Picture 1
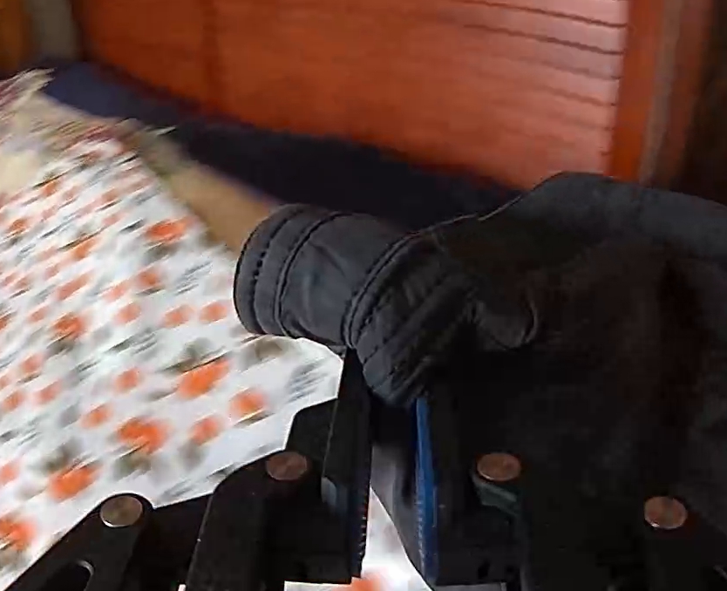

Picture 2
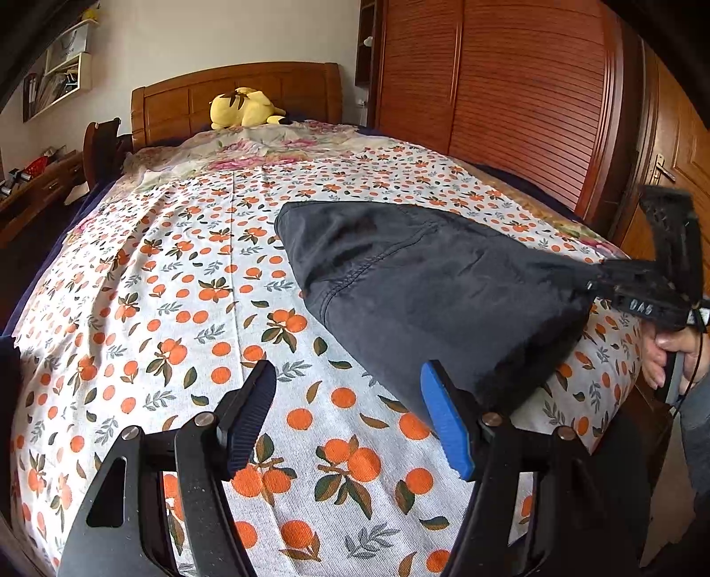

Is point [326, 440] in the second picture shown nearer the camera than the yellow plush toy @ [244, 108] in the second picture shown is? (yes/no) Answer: Yes.
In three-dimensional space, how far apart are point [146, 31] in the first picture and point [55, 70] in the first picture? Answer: Straight line: 39 cm.
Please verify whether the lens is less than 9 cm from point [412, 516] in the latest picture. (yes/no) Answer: No.
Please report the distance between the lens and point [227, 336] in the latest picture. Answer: Somewhere near 26 cm.
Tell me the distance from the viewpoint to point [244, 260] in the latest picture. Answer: Looks like 37 cm.
